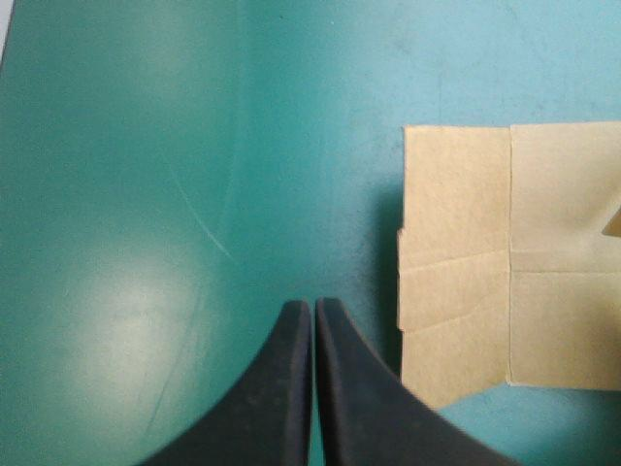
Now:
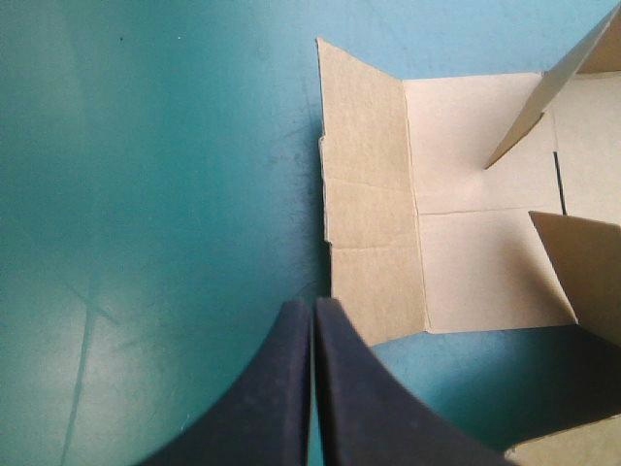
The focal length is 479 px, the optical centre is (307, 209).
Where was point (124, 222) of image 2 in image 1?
[257, 179]
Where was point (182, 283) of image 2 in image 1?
[299, 242]
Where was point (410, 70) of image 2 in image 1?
[545, 82]
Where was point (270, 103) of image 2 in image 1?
[404, 93]
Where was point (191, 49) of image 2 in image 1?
[341, 34]
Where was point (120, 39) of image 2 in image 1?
[280, 16]
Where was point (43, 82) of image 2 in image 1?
[207, 44]
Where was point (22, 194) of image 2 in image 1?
[175, 139]
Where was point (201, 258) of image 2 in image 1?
[319, 223]
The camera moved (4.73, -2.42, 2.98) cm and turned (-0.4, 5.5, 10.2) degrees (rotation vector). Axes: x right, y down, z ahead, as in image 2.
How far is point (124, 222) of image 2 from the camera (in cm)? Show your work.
Same point in image 1: (257, 179)
Lens distortion: small
Without the rotation = (257, 179) rotated by (0.4, -5.5, -10.2) degrees = (205, 189)
Shift in x = 205 - 124 = 81 px
Pixels from centre = 205 - 307 = -102 px
Depth = (focal length · move right - pixels from centre · move ahead) / shift = (479 · 4.73 - (-102) · 2.98) / 81 = (2265.67 - (-303.96)) / 81 = 2569.63 / 81 = 31.7 cm
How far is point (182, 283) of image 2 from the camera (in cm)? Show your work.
Same point in image 1: (299, 242)
Lens distortion: small
Without the rotation = (299, 242) rotated by (0.4, -5.5, -10.2) degrees = (259, 244)
Shift in x = 259 - 182 = 77 px
Pixels from centre = 259 - 307 = -48 px
Depth = (focal length · move right - pixels from centre · move ahead) / shift = (479 · 4.73 - (-48) · 2.98) / 77 = (2265.67 - (-143.04)) / 77 = 2408.71 / 77 = 31.3 cm
